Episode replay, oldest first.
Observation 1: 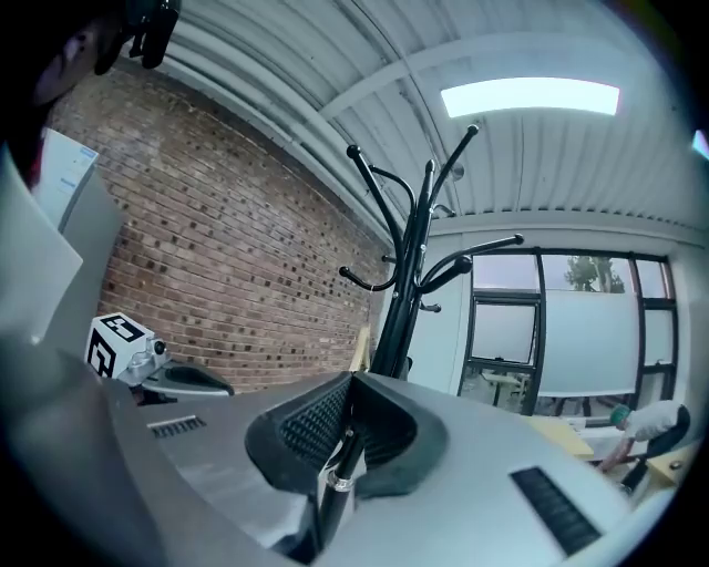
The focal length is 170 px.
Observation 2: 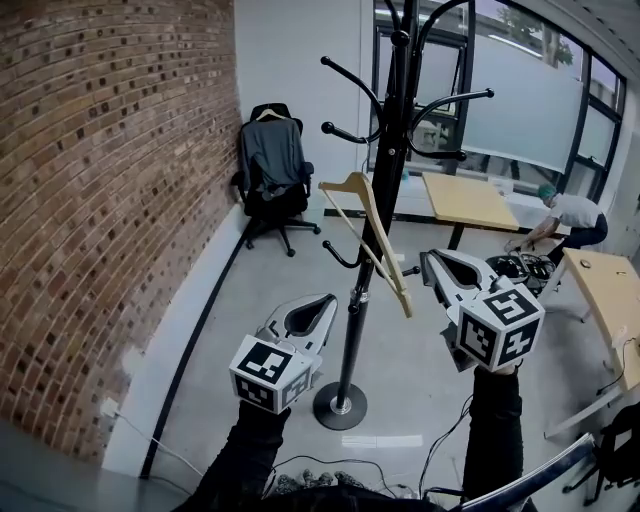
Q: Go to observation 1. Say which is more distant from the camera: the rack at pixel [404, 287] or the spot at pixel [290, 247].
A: Farther: the spot at pixel [290, 247]
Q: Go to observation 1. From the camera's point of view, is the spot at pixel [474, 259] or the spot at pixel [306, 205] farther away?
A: The spot at pixel [474, 259] is farther.
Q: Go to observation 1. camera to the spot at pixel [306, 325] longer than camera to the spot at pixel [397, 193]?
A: No
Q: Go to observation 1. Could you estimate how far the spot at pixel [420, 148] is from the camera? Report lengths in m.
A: It's roughly 1.28 m from the lens.
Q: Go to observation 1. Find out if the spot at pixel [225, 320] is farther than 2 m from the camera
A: No
